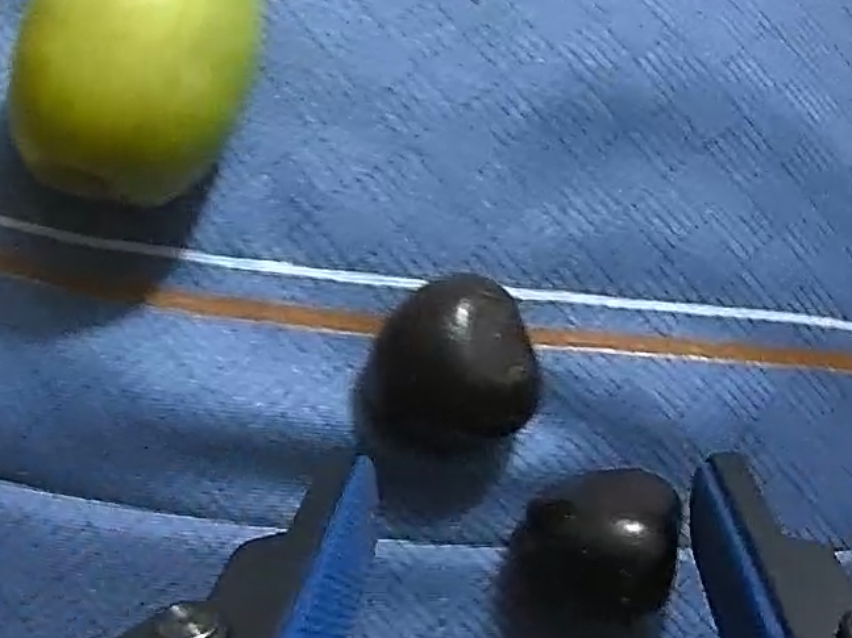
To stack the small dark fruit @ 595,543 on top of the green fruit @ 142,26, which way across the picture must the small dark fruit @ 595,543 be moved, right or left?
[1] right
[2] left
2
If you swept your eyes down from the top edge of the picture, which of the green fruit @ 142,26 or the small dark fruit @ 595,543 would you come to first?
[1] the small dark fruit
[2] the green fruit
2
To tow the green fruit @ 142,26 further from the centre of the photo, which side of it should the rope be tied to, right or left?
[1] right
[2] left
2
